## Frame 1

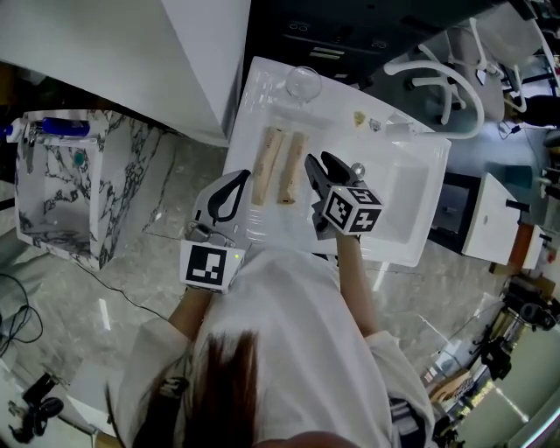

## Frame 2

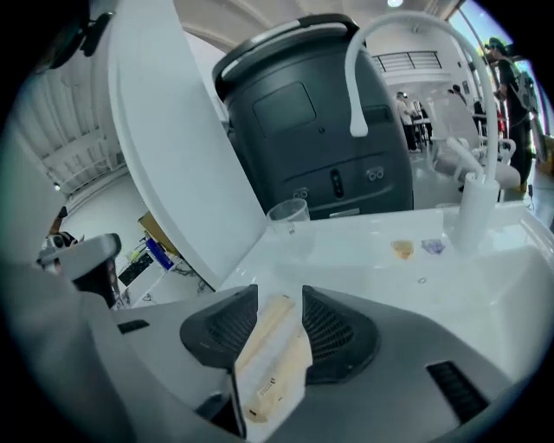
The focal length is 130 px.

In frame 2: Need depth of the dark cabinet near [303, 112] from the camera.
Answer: 28.0cm
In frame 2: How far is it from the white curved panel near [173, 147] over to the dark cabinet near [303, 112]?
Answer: 32.2cm
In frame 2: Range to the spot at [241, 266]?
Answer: 29.7cm
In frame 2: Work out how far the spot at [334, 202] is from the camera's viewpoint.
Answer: 38.6cm
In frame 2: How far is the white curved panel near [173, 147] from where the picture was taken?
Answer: 20.6cm
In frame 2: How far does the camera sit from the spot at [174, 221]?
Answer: 21.2cm
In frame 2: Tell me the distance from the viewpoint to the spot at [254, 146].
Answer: 36.9cm
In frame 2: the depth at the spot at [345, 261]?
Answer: 20.8cm
